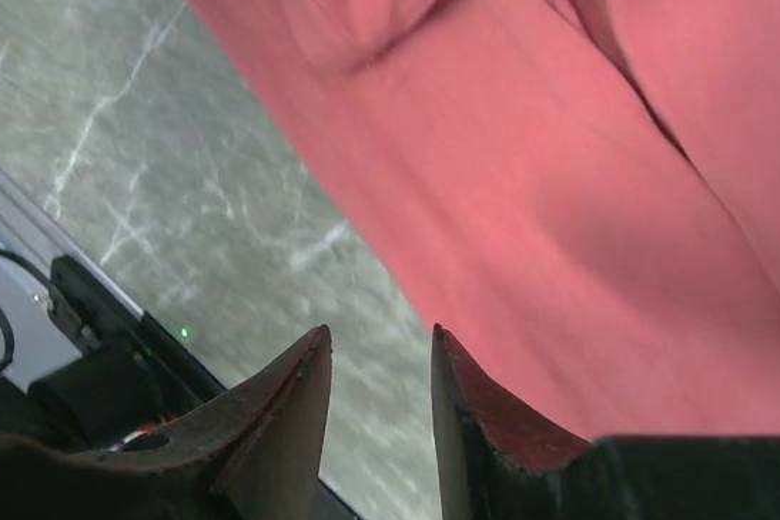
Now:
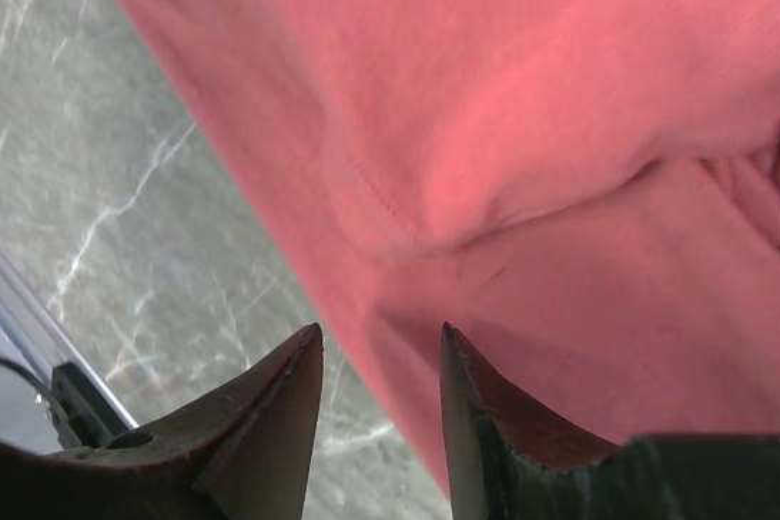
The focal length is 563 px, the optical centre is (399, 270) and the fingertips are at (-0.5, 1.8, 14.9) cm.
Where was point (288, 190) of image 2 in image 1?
[260, 45]
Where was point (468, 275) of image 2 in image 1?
[390, 80]
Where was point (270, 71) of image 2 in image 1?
out of view
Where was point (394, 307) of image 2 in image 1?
[337, 114]
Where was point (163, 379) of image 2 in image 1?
[154, 246]
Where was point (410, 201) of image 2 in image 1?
[344, 15]
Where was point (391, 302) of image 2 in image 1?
[335, 110]
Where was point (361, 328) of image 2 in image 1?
[316, 139]
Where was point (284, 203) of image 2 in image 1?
[257, 56]
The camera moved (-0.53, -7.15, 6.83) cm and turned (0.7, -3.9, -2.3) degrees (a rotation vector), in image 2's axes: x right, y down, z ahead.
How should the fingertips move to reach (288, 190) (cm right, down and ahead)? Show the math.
In image 1: (260, 45)
Lens distortion: small
Without the rotation = (260, 45) rotated by (-0.7, 3.9, 2.3) degrees = (309, 51)
Parallax in y = 51 - 190 = -139 px
Pixels from centre = 51 - 270 = -219 px
Depth = (focal length * move down - pixels from centre * move ahead) / parallax = (563 * (-7.15) - (-219) * 6.83) / (-139) = (-4025.45 - (-1495.77)) / (-139) = -2529.68 / (-139) = 18.2 cm
Right of the camera = (x - centre x) * depth / focal length = (288 - 399) * 18.2 / 563 = -3.6 cm
Down from the camera = (y - centre y) * depth / focal length = (190 - 270) * 18.2 / 563 = -2.6 cm
Offset = (right, down, depth) - fingertips = (-3.6, -2.6, 18.2) - (-0.5, 1.8, 14.9) = (-3.1, -4.4, 3.3) cm
Is that point where the fingertips would close? no
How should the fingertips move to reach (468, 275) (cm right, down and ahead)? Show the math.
In image 1: (390, 80)
Lens distortion: small
Without the rotation = (390, 80) rotated by (-0.7, 3.9, 2.3) degrees = (436, 88)
Parallax in y = 88 - 275 = -187 px
Pixels from centre = 88 - 270 = -182 px
Depth = (focal length * move down - pixels from centre * move ahead) / parallax = (563 * (-7.15) - (-182) * 6.83) / (-187) = (-4025.45 - (-1243.06)) / (-187) = -2782.39 / (-187) = 14.9 cm
Right of the camera = (x - centre x) * depth / focal length = (468 - 399) * 14.9 / 563 = 1.8 cm
Down from the camera = (y - centre y) * depth / focal length = (275 - 270) * 14.9 / 563 = 0.1 cm
Offset = (right, down, depth) - fingertips = (1.8, 0.1, 14.9) - (-0.5, 1.8, 14.9) = (2.3, -1.7, 0.0) cm
Is that point where the fingertips would close? maybe
